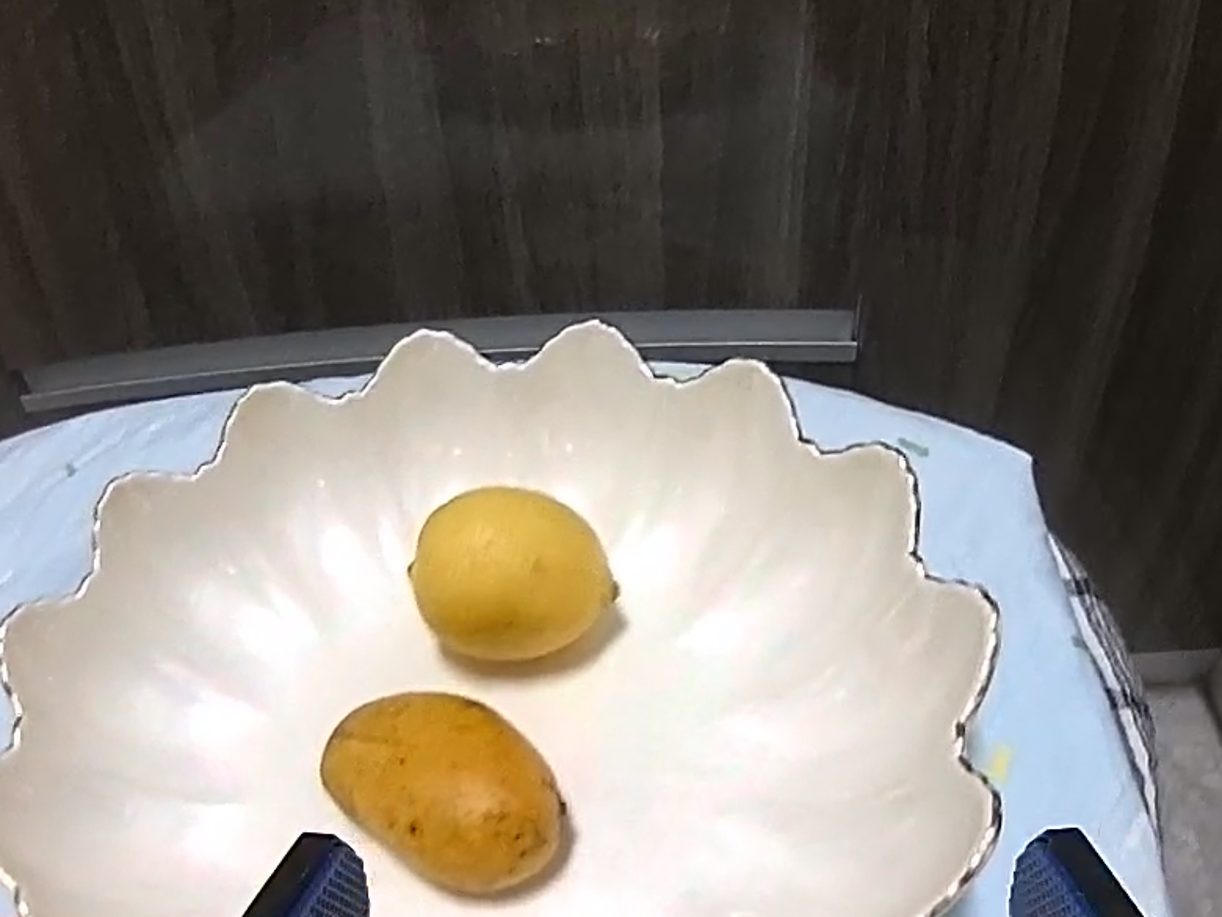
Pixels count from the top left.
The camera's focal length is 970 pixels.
<question>Give me the width of the lemon, please.</question>
<answer>I'd put it at 2.4 inches.</answer>
<question>In this image, which is closer: the mango or the white scalloped bowl?</question>
<answer>It's the mango.</answer>
